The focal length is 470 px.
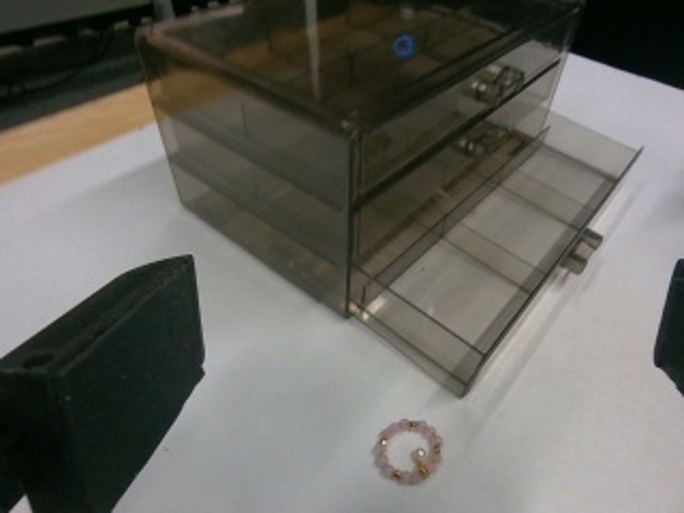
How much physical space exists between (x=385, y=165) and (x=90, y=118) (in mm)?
305

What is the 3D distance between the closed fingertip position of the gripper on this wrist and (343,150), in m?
0.073

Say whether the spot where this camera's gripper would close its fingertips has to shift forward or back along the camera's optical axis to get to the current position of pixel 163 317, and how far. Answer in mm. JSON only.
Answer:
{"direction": "back", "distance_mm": 35}

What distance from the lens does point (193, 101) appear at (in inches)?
8.51

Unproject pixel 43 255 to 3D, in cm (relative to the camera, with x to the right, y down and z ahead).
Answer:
(-15.7, -0.1, 26.0)

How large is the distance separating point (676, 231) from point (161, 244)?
0.322m

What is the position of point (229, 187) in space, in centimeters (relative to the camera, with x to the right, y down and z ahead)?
(-5.5, -3.5, 23.8)

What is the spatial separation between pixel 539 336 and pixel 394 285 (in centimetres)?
8.0

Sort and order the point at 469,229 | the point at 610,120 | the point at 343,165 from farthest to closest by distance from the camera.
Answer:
1. the point at 610,120
2. the point at 469,229
3. the point at 343,165

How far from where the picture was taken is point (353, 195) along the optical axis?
0.179 metres

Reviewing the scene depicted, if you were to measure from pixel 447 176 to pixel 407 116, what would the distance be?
0.226ft

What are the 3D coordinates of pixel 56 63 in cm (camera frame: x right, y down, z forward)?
(-97.9, -66.9, 169.0)

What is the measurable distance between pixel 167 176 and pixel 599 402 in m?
0.281

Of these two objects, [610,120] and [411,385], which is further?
[610,120]

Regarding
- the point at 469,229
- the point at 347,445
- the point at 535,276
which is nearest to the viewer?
the point at 347,445

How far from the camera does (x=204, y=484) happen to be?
0.181 metres

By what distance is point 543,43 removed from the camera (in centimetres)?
26.8

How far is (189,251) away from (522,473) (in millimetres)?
200

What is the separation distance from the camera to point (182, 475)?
0.183m

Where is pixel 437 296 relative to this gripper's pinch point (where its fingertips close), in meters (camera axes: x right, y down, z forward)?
(0.031, 0.014, 0.134)

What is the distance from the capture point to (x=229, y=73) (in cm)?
19.2

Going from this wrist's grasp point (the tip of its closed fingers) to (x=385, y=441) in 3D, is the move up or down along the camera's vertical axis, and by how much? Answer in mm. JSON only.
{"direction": "down", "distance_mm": 69}

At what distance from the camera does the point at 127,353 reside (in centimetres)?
6.9

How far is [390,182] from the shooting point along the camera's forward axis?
19.8cm

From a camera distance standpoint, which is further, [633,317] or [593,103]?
[593,103]

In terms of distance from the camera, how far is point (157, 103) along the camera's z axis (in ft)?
0.788

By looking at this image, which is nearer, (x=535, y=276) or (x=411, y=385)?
(x=411, y=385)
